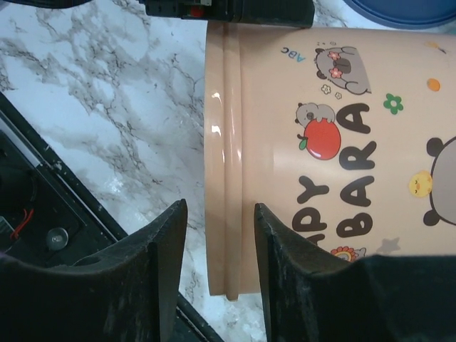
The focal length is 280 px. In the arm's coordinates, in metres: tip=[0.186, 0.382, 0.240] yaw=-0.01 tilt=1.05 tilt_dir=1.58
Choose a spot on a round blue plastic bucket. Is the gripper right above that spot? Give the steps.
Round blue plastic bucket: at (409, 14)
Where the gripper would land: (219, 209)
Offset right in the image: about 0.247 m
Offset up in the image: about 0.270 m
Image right, in the arm's axes = (cos(yaw), sin(yaw)) = (cos(-0.01), sin(-0.01)) = (1.000, -0.010)
Image up, in the arm's axes = (-sin(yaw), cos(yaw)) = (0.010, 1.000)
Move = offset right * image right + offset up * image up = 0.247 * (1.000, -0.010) + 0.270 * (0.010, 1.000) = (0.250, 0.268) m
Goal = tip + move = (0.186, 0.382) + (0.250, 0.268) = (0.436, 0.650) m
Length of the move = sqrt(0.250^2 + 0.268^2) = 0.367 m
Lined up (within 0.02 m)? 0.367 >= 0.02, so no
